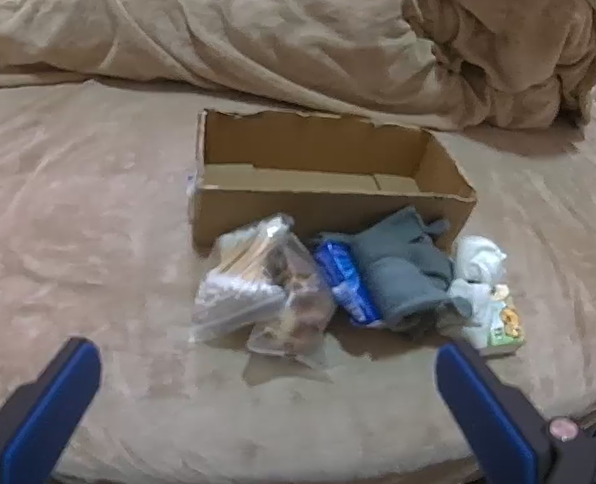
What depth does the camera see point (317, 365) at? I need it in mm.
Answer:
294
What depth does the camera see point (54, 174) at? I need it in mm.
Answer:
372
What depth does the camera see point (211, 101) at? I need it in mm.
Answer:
529
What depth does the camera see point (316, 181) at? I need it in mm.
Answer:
430
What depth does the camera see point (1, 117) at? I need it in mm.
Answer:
432
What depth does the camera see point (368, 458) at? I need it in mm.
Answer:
264
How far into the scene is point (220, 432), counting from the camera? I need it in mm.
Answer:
251
